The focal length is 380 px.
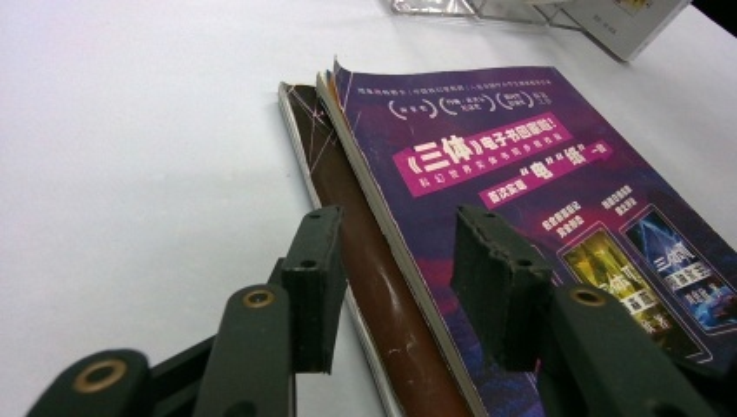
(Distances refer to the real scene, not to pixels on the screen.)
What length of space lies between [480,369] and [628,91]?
30.9 centimetres

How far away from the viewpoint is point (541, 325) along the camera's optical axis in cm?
7.3

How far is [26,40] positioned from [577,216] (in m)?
0.28

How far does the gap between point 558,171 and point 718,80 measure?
0.34 m

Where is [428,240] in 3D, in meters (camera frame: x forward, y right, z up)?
(0.153, 0.024, -0.013)

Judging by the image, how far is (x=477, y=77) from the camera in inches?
9.15

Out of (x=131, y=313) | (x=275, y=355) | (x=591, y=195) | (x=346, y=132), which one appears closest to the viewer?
(x=275, y=355)

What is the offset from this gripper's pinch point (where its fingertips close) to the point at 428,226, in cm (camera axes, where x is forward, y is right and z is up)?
(4.4, 1.6, 0.0)

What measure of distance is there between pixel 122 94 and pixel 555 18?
37.6 cm

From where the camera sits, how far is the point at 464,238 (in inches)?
3.68

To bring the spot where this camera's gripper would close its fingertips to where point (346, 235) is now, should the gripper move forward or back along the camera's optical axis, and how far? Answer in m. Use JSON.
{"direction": "forward", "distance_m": 0.044}

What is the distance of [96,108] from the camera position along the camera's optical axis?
16.9cm

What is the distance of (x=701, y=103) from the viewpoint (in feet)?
1.14

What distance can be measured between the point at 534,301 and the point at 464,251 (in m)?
0.02

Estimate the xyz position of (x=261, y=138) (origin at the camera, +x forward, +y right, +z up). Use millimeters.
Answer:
(185, -52, 35)

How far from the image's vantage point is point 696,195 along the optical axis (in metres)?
0.26

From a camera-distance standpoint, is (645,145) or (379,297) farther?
(645,145)

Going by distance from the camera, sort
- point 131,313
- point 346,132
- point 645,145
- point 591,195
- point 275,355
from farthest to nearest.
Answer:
point 645,145 > point 591,195 > point 346,132 > point 131,313 > point 275,355

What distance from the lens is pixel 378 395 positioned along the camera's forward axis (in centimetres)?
13.2

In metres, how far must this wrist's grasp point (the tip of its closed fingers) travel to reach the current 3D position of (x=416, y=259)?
0.04

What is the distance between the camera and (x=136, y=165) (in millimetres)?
158

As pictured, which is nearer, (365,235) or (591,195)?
(365,235)

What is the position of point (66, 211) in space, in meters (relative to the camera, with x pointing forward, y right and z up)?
(0.140, -0.113, -0.001)

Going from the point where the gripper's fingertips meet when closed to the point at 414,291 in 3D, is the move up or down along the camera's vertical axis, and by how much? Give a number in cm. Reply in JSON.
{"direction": "down", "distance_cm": 2.4}

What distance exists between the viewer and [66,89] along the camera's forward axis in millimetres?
171

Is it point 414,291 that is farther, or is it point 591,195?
point 591,195

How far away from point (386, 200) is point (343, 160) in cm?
3.4
